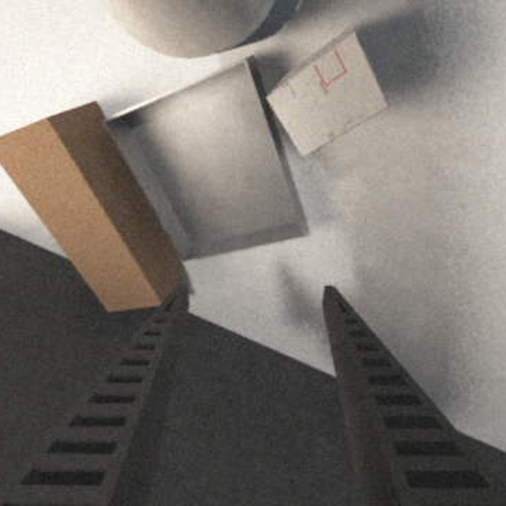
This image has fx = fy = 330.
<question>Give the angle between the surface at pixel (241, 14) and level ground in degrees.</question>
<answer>57 degrees</answer>
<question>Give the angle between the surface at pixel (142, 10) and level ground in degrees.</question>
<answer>57 degrees</answer>
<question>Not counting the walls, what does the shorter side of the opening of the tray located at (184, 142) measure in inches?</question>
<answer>4.4 inches</answer>
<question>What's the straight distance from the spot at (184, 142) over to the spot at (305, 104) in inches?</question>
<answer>5.4 inches</answer>
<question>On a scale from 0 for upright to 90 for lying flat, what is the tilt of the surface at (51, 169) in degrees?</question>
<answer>90 degrees</answer>
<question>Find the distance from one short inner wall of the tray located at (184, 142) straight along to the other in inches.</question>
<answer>5.0 inches</answer>
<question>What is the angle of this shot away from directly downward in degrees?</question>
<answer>37 degrees</answer>
